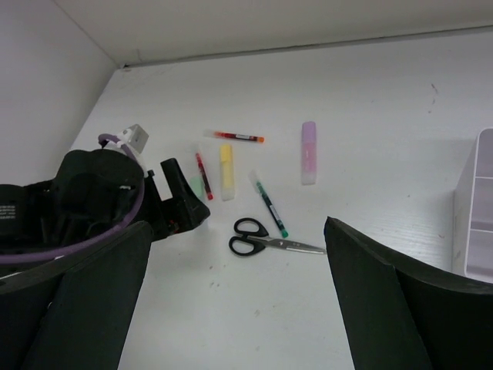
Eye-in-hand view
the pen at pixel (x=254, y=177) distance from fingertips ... 40.4 centimeters
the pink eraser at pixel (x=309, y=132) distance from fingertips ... 41.9 centimeters
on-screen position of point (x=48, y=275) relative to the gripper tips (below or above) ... below
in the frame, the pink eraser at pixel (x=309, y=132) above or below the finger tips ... above
